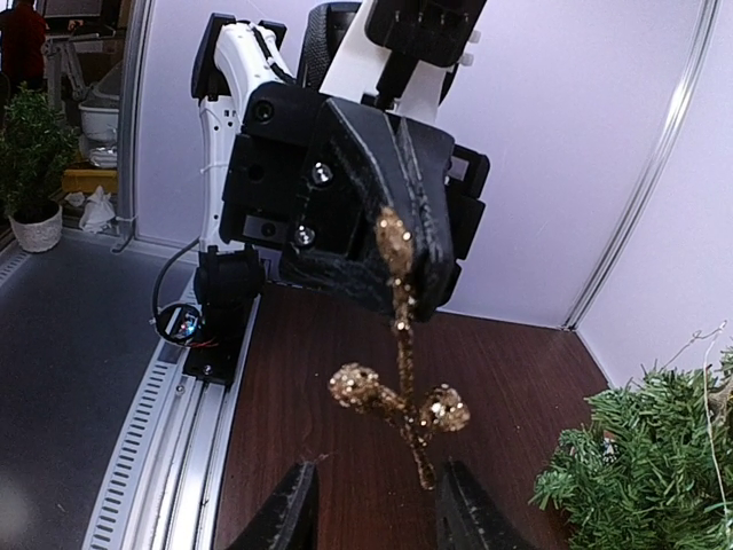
Input: Which one is closer up, the spot at pixel (71, 398) or the spot at pixel (582, 488)?
Output: the spot at pixel (582, 488)
Input: Which one is closer up, the spot at pixel (49, 235) or the spot at pixel (380, 181)?
Output: the spot at pixel (380, 181)
Input: Which one is closer up, the spot at pixel (496, 215) or the spot at pixel (585, 424)?
Output: the spot at pixel (585, 424)
